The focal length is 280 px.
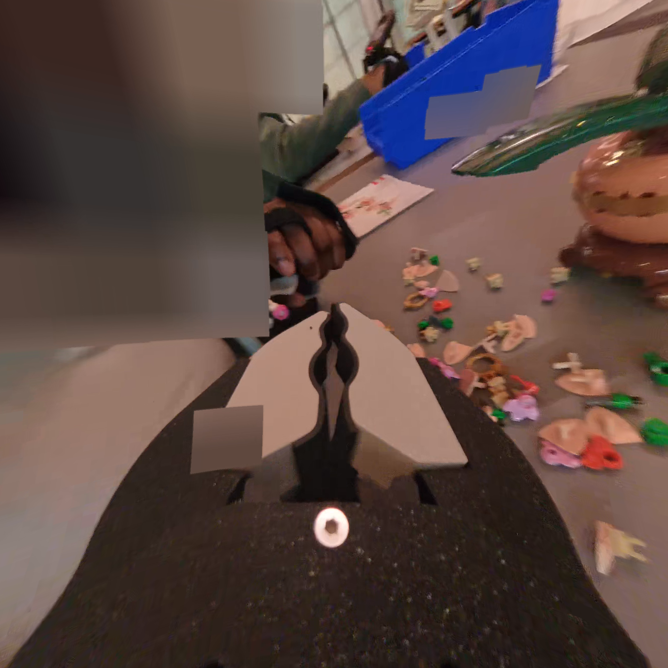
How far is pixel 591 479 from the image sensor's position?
119mm

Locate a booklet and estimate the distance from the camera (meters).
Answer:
[383,202], 0.452 meters

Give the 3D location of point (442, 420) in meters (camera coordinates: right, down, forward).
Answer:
(0.028, 0.023, 0.073)

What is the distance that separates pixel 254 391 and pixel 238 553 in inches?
1.60

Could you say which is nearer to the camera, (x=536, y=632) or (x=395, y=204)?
(x=536, y=632)

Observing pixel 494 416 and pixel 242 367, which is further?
pixel 494 416

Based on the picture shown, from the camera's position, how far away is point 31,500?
152mm

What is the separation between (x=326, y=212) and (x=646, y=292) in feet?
0.666

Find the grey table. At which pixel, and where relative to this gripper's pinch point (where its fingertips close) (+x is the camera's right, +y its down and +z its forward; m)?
(470, 231), offset (0.139, -0.093, 0.140)

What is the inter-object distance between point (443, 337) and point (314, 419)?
6.45 inches

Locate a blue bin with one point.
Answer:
(451, 90)

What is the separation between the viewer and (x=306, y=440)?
0.068 m

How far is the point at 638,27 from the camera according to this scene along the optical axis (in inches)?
16.17

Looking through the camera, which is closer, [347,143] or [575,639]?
[575,639]

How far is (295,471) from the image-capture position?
0.071 metres

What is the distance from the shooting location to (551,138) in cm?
12.0

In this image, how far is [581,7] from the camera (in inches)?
21.13

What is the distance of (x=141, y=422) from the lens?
21.9 centimetres

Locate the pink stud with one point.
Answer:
(280, 311)

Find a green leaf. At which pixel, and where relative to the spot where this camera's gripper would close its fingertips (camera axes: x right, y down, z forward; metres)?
(560, 144), offset (0.098, -0.070, -0.023)

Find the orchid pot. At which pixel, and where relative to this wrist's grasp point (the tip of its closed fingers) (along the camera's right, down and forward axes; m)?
[621,216], offset (0.141, -0.046, -0.007)

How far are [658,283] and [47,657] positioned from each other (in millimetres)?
243

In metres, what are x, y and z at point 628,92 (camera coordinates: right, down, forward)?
(0.324, -0.266, 0.308)
